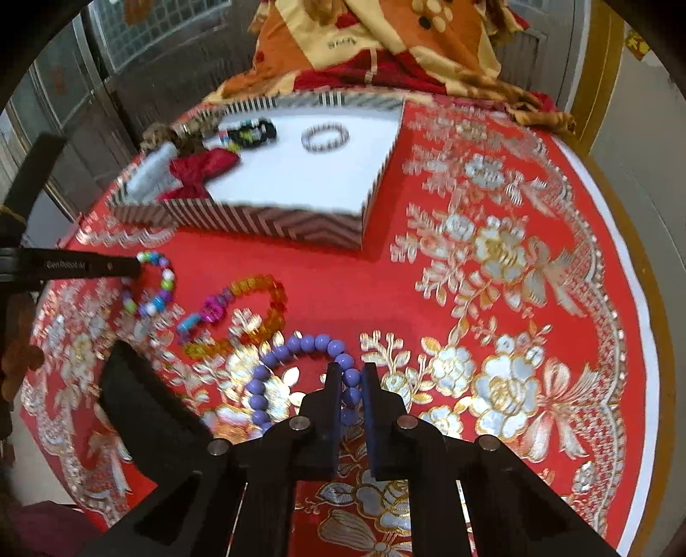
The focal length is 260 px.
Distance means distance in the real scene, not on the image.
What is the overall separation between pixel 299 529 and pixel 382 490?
53mm

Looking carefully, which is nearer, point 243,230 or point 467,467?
point 467,467

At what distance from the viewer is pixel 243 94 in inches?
15.41

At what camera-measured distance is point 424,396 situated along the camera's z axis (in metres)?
0.137

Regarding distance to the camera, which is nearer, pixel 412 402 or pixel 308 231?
pixel 412 402

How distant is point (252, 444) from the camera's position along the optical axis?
0.071 m

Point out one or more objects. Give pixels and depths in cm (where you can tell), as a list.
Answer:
- purple bead bracelet (300, 369)
- red embroidered tablecloth (493, 300): 15.9 cm

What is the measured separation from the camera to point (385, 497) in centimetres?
11.3

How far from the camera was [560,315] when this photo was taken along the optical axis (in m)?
0.149

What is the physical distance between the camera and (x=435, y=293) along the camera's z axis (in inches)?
6.51

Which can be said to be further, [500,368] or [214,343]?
[214,343]

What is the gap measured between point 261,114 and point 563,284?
425 mm

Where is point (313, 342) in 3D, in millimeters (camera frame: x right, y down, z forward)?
(-18, 22, 148)

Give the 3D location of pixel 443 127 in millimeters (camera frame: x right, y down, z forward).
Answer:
(129, -232, 273)

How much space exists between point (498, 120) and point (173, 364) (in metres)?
0.518

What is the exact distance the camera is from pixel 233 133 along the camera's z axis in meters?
0.252

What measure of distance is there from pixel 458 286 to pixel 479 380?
6.4 cm

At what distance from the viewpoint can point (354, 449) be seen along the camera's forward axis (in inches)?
5.00
